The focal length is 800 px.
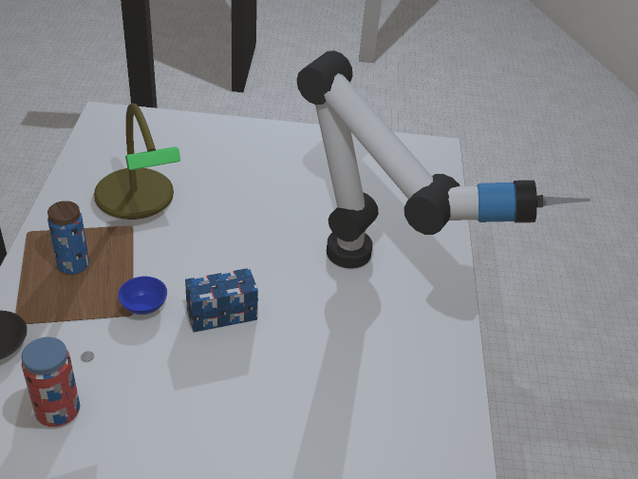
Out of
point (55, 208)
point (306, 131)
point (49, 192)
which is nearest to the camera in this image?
point (55, 208)

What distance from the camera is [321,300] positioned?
156.3cm

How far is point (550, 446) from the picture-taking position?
229.4 centimetres

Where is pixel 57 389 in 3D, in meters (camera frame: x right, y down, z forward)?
(-0.404, 0.231, 1.248)

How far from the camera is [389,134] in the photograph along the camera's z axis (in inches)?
53.32

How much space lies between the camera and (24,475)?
4.079 feet

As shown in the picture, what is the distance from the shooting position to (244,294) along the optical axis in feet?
4.775

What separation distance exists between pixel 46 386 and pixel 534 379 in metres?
1.654

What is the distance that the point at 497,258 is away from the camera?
2.873 metres

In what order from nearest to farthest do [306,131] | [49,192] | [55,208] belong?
[55,208] → [49,192] → [306,131]

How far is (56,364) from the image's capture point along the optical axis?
4.008 ft

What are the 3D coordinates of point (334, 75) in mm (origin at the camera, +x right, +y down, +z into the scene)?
(28, -288, 1412)

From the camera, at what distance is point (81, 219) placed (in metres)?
1.505

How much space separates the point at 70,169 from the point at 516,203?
102.8cm

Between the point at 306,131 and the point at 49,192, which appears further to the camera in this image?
the point at 306,131

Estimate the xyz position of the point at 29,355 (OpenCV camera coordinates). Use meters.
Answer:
(-0.439, 0.177, 1.229)

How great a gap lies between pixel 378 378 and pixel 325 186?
1.805ft

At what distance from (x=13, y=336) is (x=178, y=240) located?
0.379 meters

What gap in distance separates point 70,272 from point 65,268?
0.043 feet

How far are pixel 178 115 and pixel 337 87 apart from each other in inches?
27.98

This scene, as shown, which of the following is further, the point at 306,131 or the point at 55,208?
the point at 306,131

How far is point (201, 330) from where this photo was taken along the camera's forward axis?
1.483 metres
